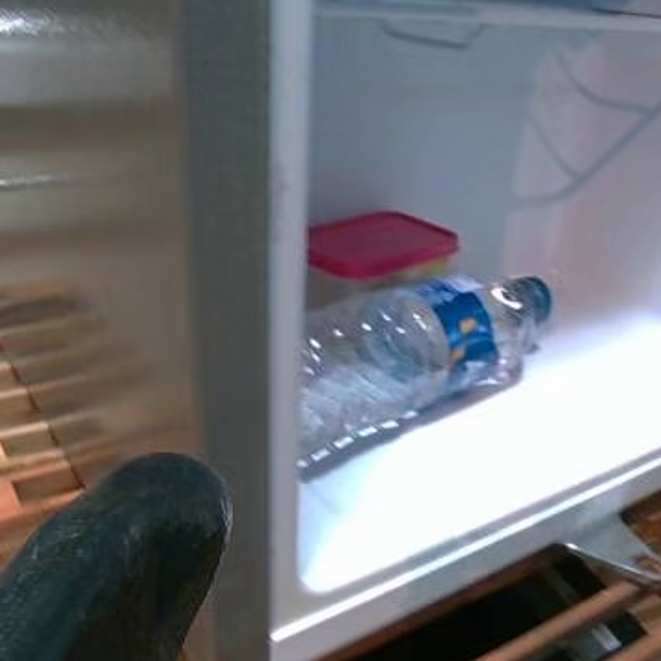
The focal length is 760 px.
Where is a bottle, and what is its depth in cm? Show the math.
Pixel: (410, 358)
Opposite edges: (382, 290), (440, 415)
Size in pixels = sqrt((440 - 382)^2 + (415 - 290)^2) = 138 px
Real size ≈ 6.9 cm
Distance = focal length * real size / size in pixels = 760 * 6.9 / 138 = 38.0 cm
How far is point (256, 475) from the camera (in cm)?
22.8
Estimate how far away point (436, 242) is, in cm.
41.0
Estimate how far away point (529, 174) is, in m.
0.515
